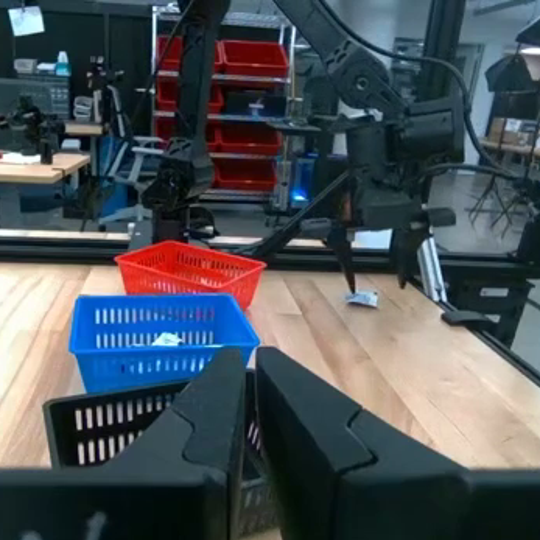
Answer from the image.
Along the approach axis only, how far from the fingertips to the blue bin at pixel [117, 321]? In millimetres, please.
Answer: Approx. 348 millimeters.
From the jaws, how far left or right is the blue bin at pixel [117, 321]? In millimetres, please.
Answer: Should be 97 millimeters left.
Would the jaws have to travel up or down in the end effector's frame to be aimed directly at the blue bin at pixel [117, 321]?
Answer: The gripper should go down.
